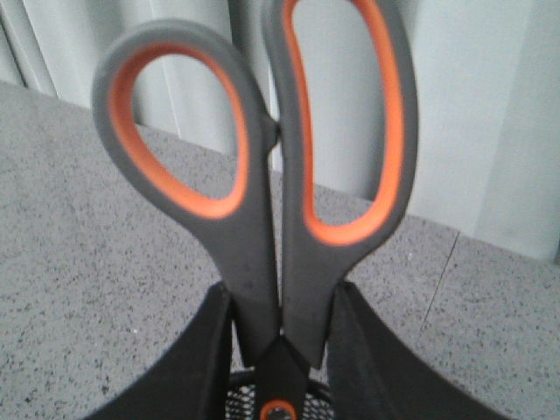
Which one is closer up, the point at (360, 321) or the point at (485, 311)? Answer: Closer: the point at (360, 321)
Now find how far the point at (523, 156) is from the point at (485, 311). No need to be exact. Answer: My estimate is 4 inches.
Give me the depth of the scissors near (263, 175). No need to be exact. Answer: 4 inches from the camera.
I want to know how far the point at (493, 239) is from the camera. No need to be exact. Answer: Somewhere near 13 inches.
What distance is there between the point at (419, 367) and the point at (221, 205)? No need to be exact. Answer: Roughly 2 inches in a straight line.
